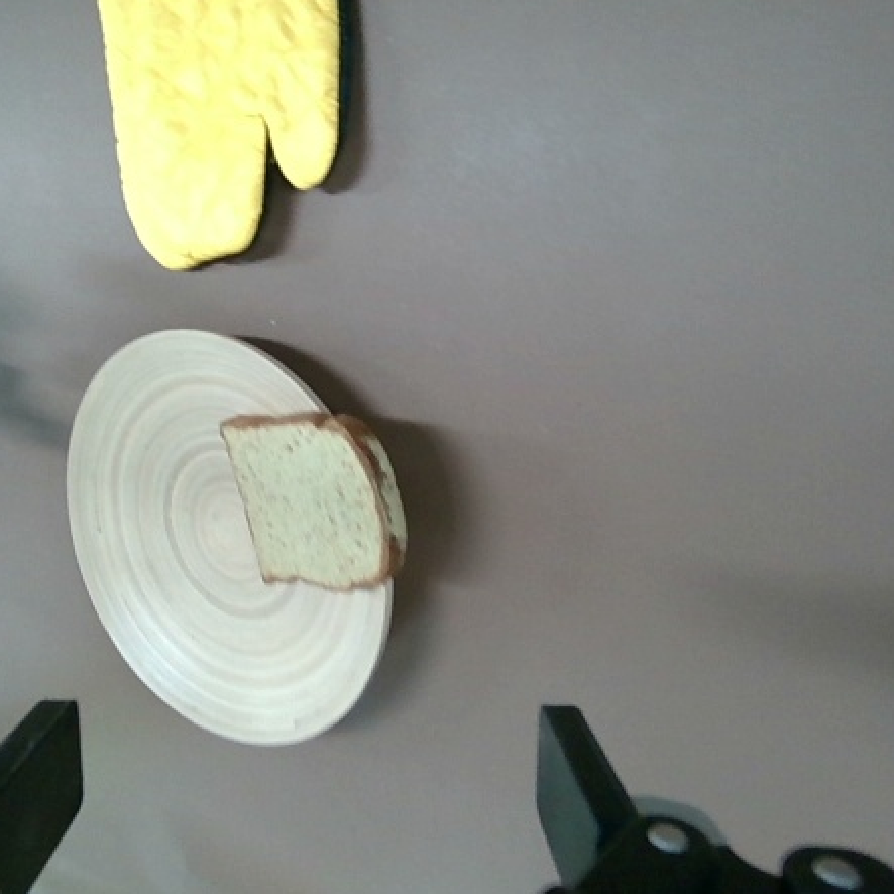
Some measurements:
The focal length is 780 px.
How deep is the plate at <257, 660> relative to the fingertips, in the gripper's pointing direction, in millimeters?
387 millimeters.
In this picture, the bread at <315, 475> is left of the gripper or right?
Left.
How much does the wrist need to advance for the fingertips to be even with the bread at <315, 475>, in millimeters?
294 millimeters.
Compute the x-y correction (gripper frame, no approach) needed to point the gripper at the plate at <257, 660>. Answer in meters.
Left: 0.066 meters; down: 0.148 meters.
